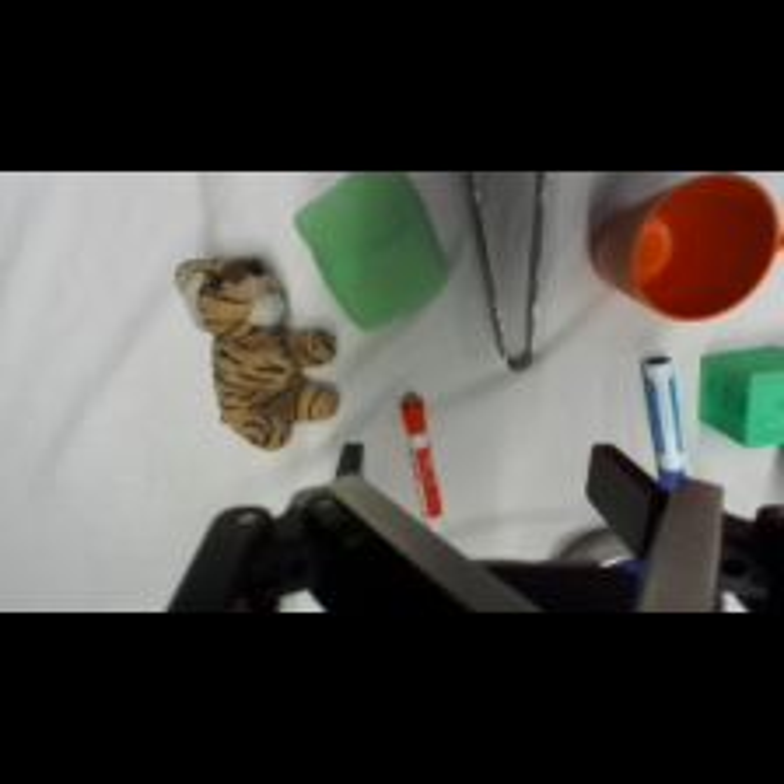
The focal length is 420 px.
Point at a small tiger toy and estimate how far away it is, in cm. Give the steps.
Position in the image: (253, 351)
Edge pixels: (237, 256), (293, 425)
Span in pixels = √((293 − 237)² + (425 − 256)²) = 178 px
Real span ≈ 12.4 cm
Depth = focal length × real span / span in pixels = 420 × 12.4 / 178 = 29.3 cm
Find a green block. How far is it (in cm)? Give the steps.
Position in the image: (743, 393)
Edge pixels: (742, 351), (742, 442)
Span in pixels = 442 − 351 = 91 px
Real span ≈ 6.9 cm
Depth = focal length × real span / span in pixels = 420 × 6.9 / 91 = 31.8 cm
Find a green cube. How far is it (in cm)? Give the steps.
Position in the image: (372, 246)
Edge pixels: (323, 272), (429, 219)
Span in pixels = √((429 − 323)² + (272 − 219)²) = 119 px
Real span ≈ 8.7 cm
Depth = focal length × real span / span in pixels = 420 × 8.7 / 119 = 30.7 cm
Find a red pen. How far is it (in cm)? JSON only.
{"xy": [421, 456], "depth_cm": 35.6}
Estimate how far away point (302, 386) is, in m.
0.338
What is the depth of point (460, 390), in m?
0.349
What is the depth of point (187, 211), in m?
0.312
